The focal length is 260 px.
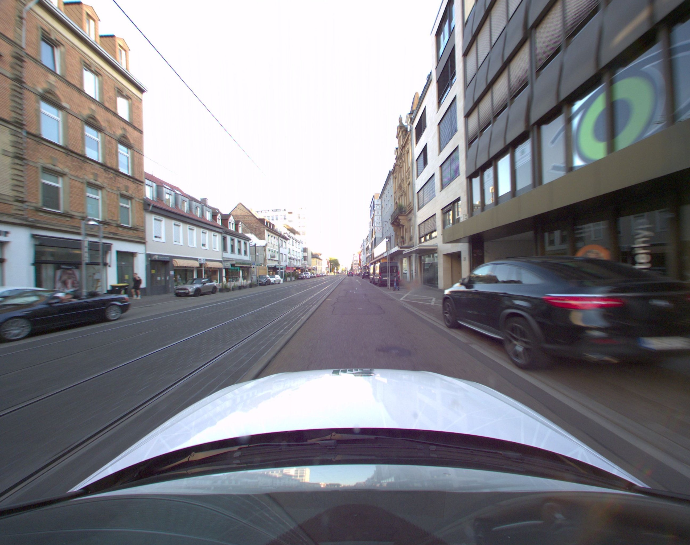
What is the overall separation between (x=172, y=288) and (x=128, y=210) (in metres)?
7.43

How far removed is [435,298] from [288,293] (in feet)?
32.9

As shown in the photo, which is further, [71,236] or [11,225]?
[71,236]

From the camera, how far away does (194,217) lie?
90.4 feet

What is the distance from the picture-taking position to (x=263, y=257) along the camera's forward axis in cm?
5037

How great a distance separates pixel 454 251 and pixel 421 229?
7898 millimetres

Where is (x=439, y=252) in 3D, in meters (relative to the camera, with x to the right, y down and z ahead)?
(6.85, -1.38, 19.65)

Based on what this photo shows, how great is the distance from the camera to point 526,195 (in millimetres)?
7775

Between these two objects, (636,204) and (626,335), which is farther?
(636,204)

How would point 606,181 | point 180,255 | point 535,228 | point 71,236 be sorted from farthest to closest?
point 180,255 > point 71,236 > point 535,228 > point 606,181

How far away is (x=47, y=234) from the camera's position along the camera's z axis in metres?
13.9

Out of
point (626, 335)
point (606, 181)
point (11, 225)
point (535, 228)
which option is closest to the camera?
point (626, 335)

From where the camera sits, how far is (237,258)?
3738 centimetres

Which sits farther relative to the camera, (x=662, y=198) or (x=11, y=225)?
(x=11, y=225)

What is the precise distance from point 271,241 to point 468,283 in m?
51.7

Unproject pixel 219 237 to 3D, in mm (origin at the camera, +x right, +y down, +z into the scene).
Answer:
(-16436, -4107, 32464)

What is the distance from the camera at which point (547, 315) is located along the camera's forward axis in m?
3.45

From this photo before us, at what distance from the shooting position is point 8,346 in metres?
5.68

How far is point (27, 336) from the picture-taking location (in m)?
6.97

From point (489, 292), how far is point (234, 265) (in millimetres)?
36465

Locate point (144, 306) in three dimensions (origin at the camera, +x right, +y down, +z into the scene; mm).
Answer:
(-11838, 2020, 14880)

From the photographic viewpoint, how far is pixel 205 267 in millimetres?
28656

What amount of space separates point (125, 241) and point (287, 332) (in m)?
19.7
